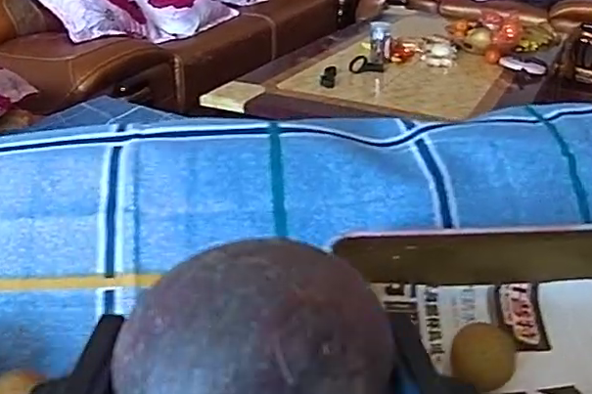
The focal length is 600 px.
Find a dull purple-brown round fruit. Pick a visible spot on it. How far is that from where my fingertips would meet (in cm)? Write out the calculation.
Where the fingertips would meet: at (251, 332), depth ≈ 13.1 cm
Dull purple-brown round fruit: at (250, 366), depth ≈ 8.5 cm
Forward = object depth - fingertip depth = 8.5 - 13.1 = -4.6 cm
Right of the fingertips ≈ 0.0 cm
Down from the fingertips ≈ -0.7 cm
Distance = √(forward² + right² + down²) = √((-4.6)² + 0.0² + (-0.7)²) = 4.7 cm
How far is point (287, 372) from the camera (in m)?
0.085
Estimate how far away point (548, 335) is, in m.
0.233
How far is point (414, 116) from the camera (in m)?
1.346
